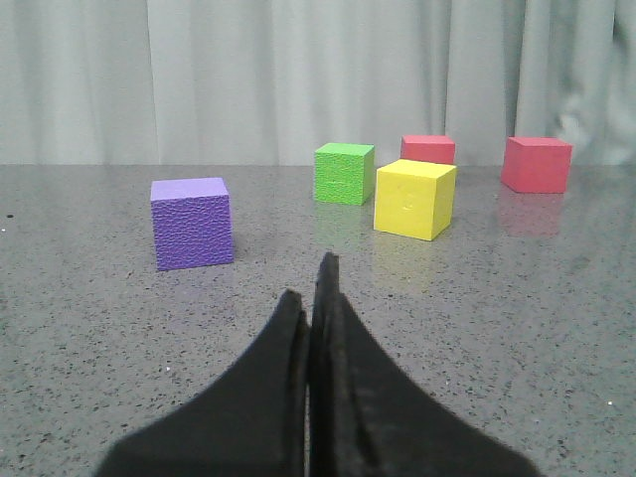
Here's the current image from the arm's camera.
Which of these is closer to the viewer: the surface at 155,93 or the surface at 557,411?
[A] the surface at 557,411
[B] the surface at 155,93
Answer: A
Which of these is closer to the viewer: the surface at 134,377 or the surface at 218,155?
[A] the surface at 134,377
[B] the surface at 218,155
Answer: A
Which of these is closer to the viewer: the surface at 251,315 or the surface at 573,427?
[A] the surface at 573,427
[B] the surface at 251,315
Answer: A
In three-dimensional space, how far apart are the surface at 557,411 and the surface at 155,93?
[A] 0.294 m
[B] 0.198 m
[C] 0.438 m
[D] 0.651 m
Answer: D
